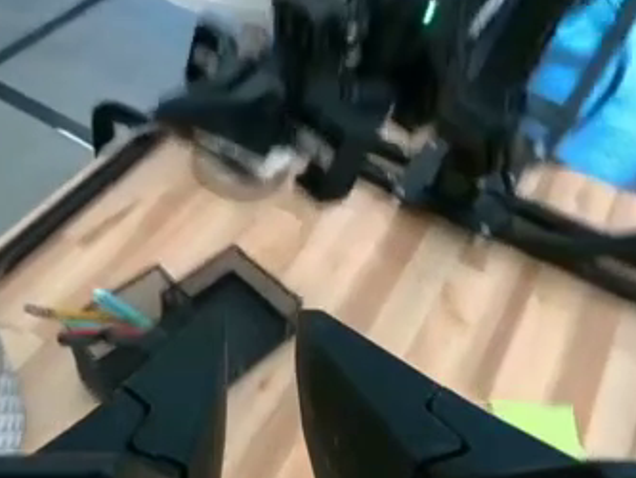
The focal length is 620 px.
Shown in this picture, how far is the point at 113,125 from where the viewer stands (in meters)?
0.808

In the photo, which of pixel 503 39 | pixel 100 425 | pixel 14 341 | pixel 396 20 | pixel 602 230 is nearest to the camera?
pixel 100 425

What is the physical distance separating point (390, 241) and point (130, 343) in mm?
346

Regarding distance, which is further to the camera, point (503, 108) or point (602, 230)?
point (602, 230)

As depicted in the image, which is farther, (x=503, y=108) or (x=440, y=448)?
(x=503, y=108)

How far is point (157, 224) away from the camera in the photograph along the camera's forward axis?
28.46 inches

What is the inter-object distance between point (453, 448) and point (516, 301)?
0.710 metres

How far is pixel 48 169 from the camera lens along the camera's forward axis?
1.874m

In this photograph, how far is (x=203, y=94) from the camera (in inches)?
16.01

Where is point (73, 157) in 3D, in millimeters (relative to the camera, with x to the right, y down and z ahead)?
(-803, -268, 1932)

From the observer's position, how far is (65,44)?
2.338 meters

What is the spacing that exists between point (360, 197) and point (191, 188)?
0.703 feet

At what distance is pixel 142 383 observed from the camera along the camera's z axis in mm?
74

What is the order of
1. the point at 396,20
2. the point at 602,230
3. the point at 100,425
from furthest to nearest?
the point at 602,230 → the point at 396,20 → the point at 100,425

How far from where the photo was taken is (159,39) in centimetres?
245.8

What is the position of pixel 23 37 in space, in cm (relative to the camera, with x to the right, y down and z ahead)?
(-118.1, -81.6, 232.0)

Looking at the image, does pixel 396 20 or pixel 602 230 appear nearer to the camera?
pixel 396 20

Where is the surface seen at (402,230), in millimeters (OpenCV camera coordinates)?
(98, -11, 784)

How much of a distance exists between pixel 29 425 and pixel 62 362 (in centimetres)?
7.0

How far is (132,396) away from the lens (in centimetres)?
7.0

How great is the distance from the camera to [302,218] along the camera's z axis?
76.8 centimetres

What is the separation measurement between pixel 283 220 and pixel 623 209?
43.7 centimetres

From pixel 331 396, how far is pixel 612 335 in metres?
0.725
